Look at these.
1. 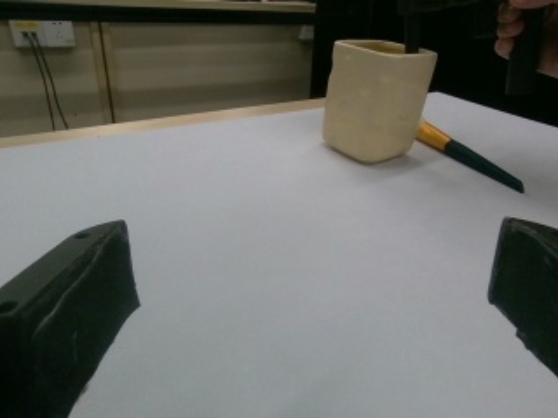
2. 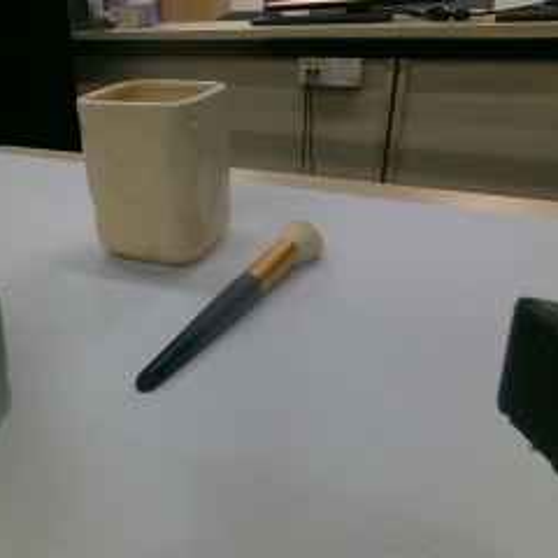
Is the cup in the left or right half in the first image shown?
Right.

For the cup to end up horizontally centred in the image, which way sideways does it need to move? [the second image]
Right.

